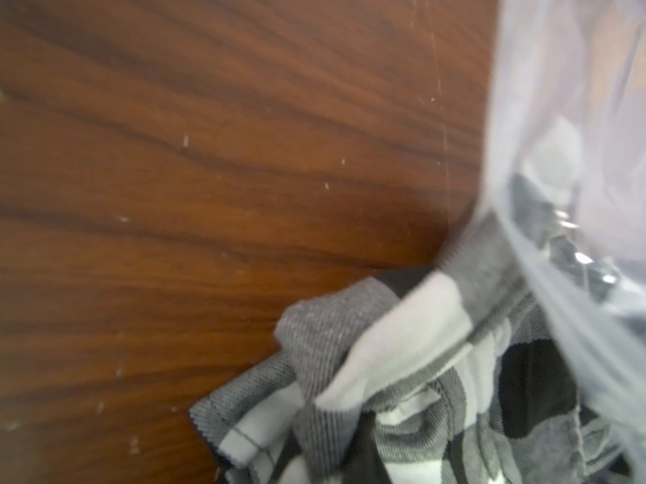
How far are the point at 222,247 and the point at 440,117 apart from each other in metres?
0.10

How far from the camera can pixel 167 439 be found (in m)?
0.08

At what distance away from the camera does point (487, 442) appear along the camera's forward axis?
0.11m

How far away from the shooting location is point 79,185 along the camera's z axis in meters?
0.06

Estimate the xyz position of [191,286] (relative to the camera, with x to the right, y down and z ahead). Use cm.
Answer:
(-3.7, 1.2, 7.7)

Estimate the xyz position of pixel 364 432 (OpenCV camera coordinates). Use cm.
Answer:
(1.0, 4.5, 6.7)

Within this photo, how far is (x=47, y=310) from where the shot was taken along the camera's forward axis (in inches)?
2.45

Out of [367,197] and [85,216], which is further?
[367,197]

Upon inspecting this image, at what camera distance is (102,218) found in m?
0.07

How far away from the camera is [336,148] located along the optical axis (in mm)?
95

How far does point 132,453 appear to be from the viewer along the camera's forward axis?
0.07m

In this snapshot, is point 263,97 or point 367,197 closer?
point 263,97

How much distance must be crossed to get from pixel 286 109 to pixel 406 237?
0.227 ft

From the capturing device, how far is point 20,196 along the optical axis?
5.8cm

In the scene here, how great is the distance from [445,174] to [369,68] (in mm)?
56

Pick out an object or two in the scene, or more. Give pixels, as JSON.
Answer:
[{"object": "gathered shirt", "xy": [378, 378]}]

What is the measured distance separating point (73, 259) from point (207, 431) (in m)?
0.06
